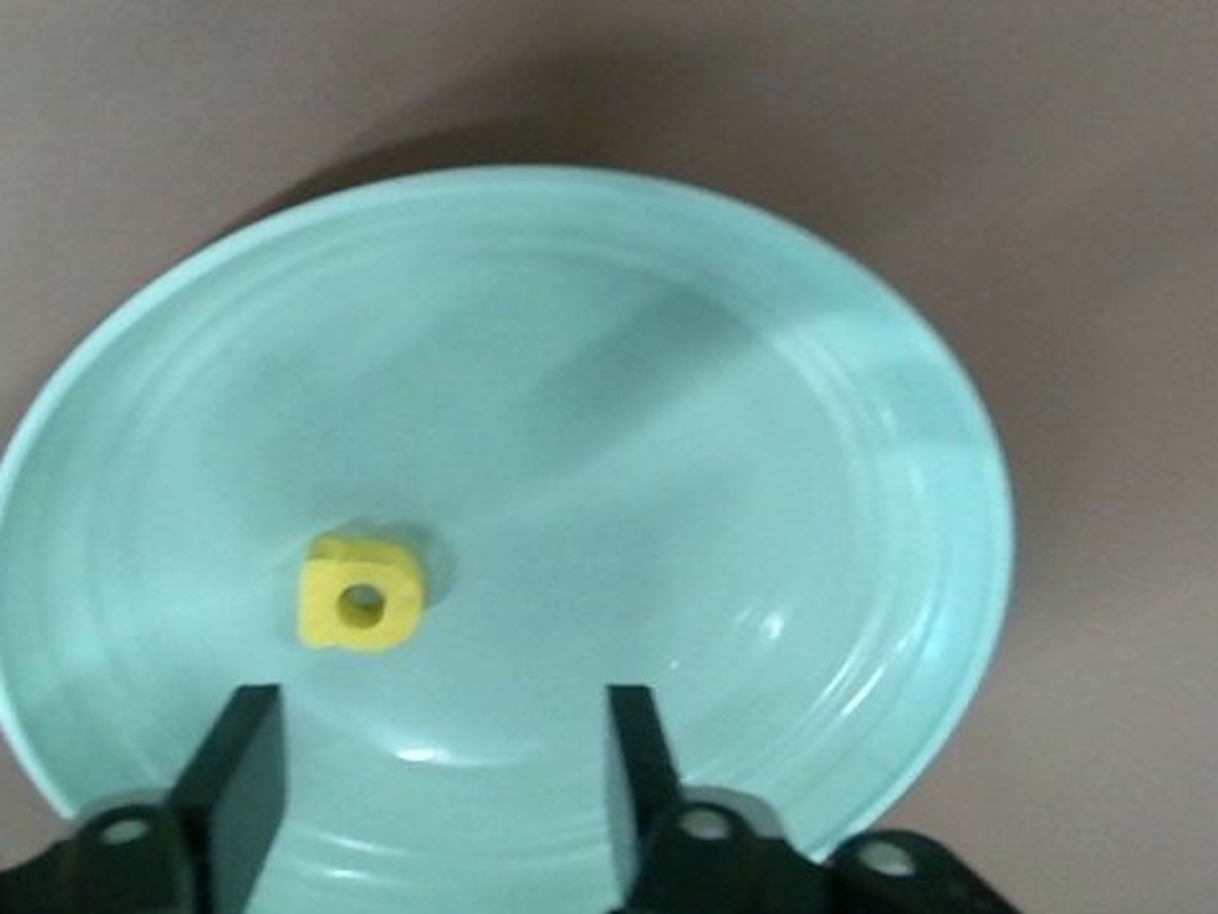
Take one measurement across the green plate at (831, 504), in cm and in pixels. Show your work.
Real span ≈ 19.0 cm
Edge pixels: (16, 758), (956, 365)
Apparent span = √((956 − 16)² + (758 − 365)²) = 1019 px
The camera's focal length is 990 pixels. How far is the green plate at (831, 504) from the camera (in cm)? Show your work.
Distance = focal length × real span ÷ apparent span = 990 × 19.0 ÷ 1019 = 18.5 cm
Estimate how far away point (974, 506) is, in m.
0.19
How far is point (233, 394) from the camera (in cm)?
18.1
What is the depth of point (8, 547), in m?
0.17
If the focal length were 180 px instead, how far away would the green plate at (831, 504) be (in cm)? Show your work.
Distance = focal length × real span ÷ apparent span = 180 × 19.0 ÷ 1019 = 3.4 cm
